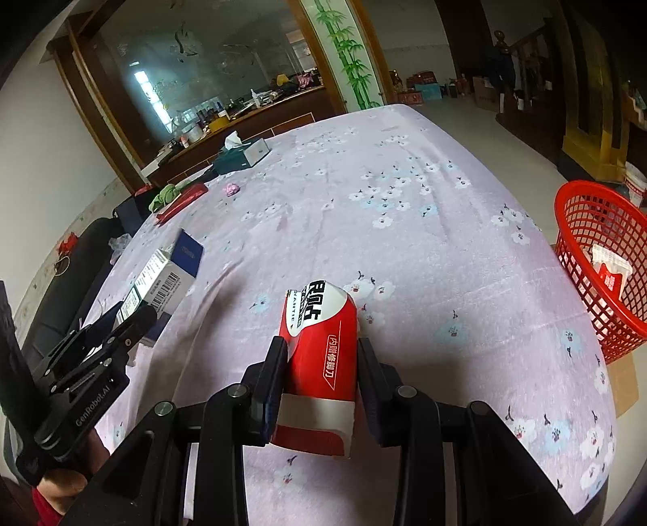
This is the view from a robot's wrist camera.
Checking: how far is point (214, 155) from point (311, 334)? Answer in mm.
1303 mm
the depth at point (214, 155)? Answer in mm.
1090 mm
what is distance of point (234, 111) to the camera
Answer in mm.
994 mm
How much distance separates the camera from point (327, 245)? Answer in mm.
264 mm
